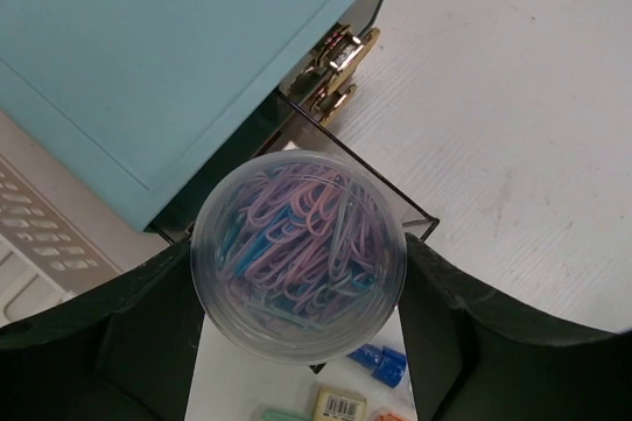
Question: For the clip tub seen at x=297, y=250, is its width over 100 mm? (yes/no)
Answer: no

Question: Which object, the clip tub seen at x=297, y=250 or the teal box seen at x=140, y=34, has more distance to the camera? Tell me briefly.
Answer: The teal box is deeper.

